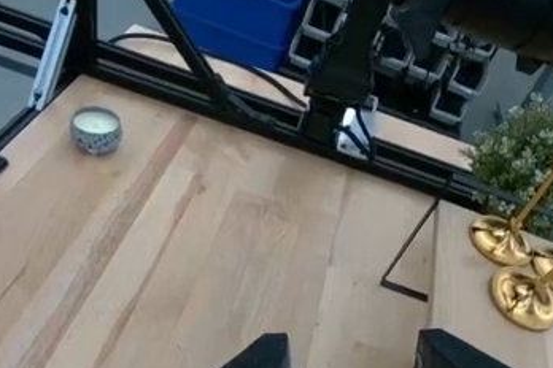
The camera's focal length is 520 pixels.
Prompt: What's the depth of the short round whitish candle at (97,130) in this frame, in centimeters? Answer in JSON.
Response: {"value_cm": 63.7}

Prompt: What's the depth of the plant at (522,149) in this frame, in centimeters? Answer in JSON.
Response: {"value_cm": 61.3}

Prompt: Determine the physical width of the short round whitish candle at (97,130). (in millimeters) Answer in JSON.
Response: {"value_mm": 58}

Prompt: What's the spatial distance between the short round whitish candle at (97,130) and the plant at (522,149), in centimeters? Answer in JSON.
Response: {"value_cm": 51.8}

